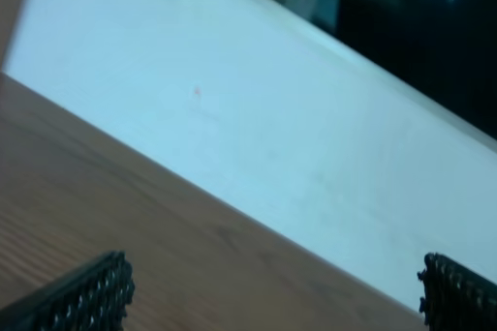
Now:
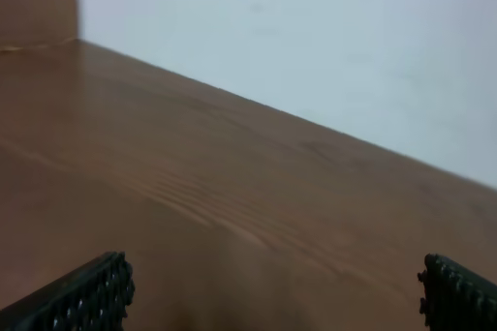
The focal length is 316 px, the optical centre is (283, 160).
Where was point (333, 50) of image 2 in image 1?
[260, 144]
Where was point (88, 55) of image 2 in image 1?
[7, 93]
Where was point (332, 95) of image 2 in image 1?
[253, 183]
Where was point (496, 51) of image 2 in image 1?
[394, 175]
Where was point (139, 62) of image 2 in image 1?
[64, 111]
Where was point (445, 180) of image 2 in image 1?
[342, 281]
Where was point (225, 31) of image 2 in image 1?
[161, 104]
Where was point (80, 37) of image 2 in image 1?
[4, 71]
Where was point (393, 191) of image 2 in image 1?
[291, 289]
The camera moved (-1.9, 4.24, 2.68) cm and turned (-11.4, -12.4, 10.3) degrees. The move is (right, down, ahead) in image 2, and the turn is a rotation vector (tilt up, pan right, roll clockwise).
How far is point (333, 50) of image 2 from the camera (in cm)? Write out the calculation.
Match in image 1: (260, 144)
Lens distortion: small
With the camera's turn undone = (260, 144) rotated by (11.4, 12.4, -10.3) degrees = (320, 78)
Shift in y = 78 - 50 = 28 px
Pixels from centre = 78 - 160 = -82 px
Depth = (focal length * move down - pixels from centre * move ahead) / shift = (316 * 4.24 - (-82) * 2.68) / 28 = (1339.84 - (-219.76)) / 28 = 1559.6 / 28 = 55.7 cm
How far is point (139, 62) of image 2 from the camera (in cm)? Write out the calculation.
Match in image 1: (64, 111)
Lens distortion: small
With the camera's turn undone = (64, 111) rotated by (11.4, 12.4, -10.3) degrees = (137, 86)
Shift in y = 86 - 62 = 24 px
Pixels from centre = 86 - 160 = -74 px
Depth = (focal length * move down - pixels from centre * move ahead) / shift = (316 * 4.24 - (-74) * 2.68) / 24 = (1339.84 - (-198.32)) / 24 = 1538.16 / 24 = 64.1 cm
